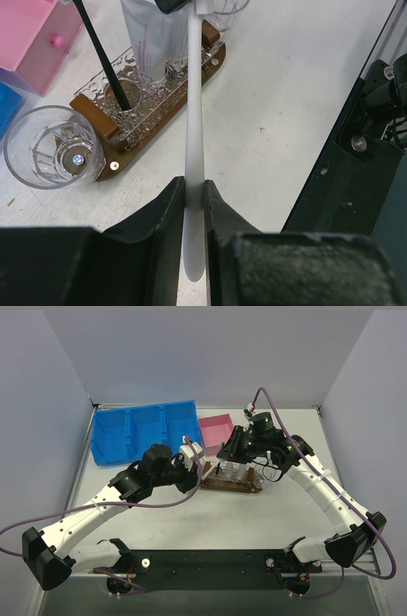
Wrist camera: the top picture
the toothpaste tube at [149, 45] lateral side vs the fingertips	Left
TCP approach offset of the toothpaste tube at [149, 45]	6 inches
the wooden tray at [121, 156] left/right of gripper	Left
